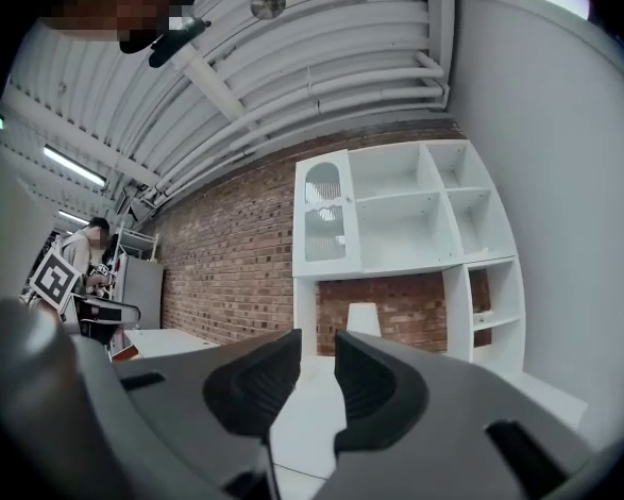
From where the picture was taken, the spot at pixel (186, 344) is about 106.7 cm away.
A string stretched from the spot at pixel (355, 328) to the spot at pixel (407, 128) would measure 160.6 cm.
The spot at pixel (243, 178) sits 159.7 cm from the camera.
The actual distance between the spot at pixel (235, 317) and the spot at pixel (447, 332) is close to 145.5 cm.
